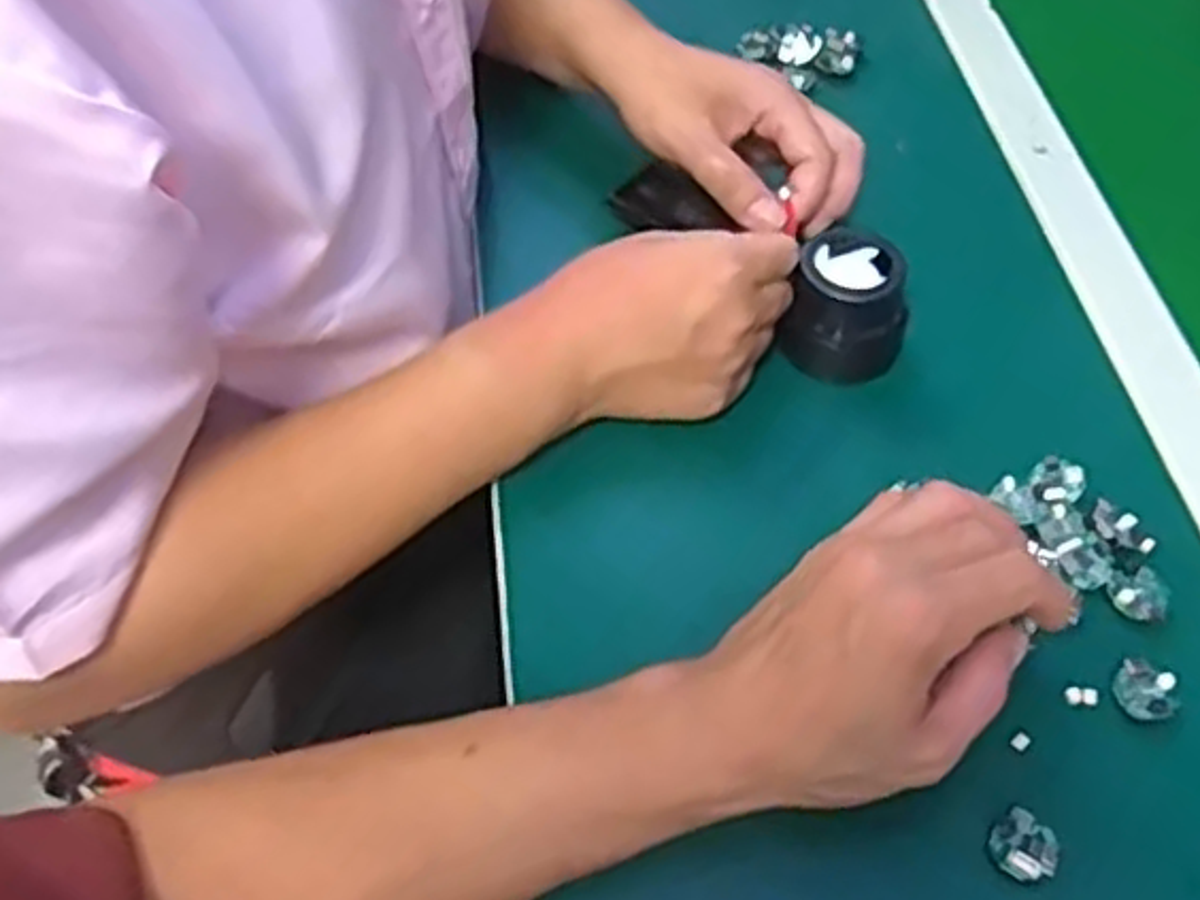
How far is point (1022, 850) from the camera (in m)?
0.42
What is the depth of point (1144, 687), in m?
0.47
